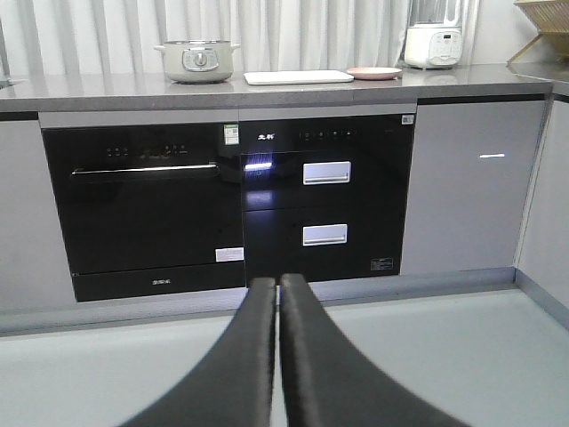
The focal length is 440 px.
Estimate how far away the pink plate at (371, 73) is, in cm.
156.5
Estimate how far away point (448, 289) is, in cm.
176.7
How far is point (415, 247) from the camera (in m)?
1.67
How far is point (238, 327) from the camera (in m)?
0.09
